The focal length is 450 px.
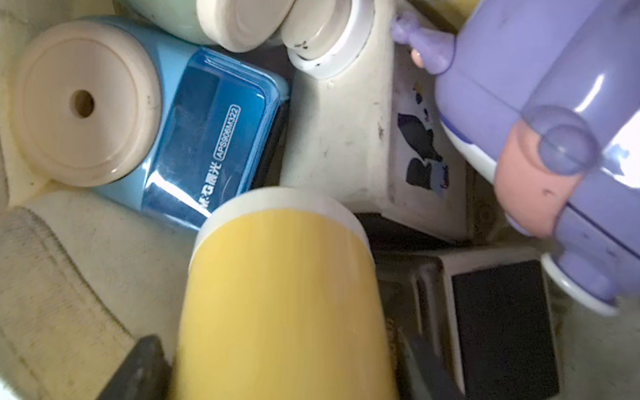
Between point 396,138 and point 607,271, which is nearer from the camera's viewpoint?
point 607,271

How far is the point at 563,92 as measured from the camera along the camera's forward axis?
104mm

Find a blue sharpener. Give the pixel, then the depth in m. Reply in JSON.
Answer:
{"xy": [208, 136], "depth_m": 0.142}

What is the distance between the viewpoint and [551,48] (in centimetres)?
10.8

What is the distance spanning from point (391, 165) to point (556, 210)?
1.75 inches

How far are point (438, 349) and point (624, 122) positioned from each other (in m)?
0.071

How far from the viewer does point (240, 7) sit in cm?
12.7

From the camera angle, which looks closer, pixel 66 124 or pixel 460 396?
pixel 460 396

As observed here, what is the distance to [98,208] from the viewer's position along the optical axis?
139 mm

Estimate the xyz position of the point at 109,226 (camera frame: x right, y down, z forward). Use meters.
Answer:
(-0.067, 0.007, 0.142)

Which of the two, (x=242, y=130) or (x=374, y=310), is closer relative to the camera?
(x=374, y=310)

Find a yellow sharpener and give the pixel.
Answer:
(277,283)

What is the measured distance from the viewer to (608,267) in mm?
113

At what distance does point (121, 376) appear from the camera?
0.287 feet

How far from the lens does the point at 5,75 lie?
118 mm

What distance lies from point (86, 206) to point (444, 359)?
0.112 metres

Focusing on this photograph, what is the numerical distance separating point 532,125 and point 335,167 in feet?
0.196

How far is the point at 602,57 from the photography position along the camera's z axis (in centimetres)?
9.9

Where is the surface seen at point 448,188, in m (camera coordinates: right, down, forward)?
(0.042, -0.005, 0.154)
